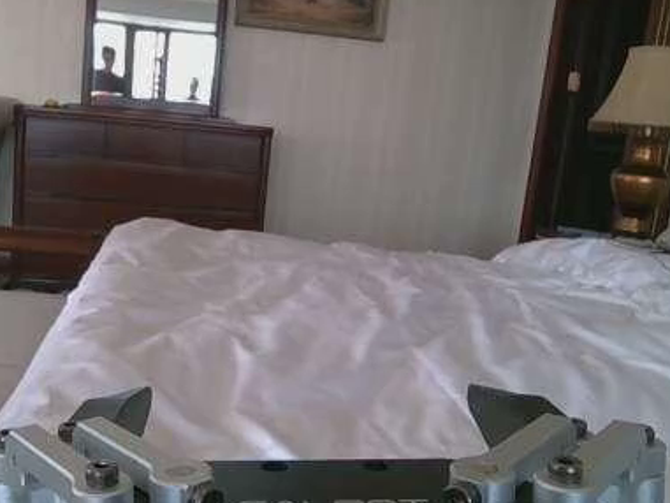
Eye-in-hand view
camera to point (614, 291) distance pls
Report lengths in m. Round it.
1.7
Tell me the distance from the viewpoint to point (581, 333). Report lengths in m. Round it.
1.2
For this image, determine the depth of point (343, 306). Report lengths in m. Round it.
1.1
How far is it from point (656, 275) over to point (581, 333)? Report lengths in m. Round it.
0.5
What's the length of the vector from point (574, 291) to point (387, 398)? Report lengths in m. Round it.
1.0
which of point (387, 398) and point (574, 291) does the camera see from farther away
point (574, 291)
Estimate depth: point (162, 243). Report lengths in m. Round it.
1.4
How far into the scene is point (656, 275), counting from the camera? Report lengths in m. Round it.
1.7
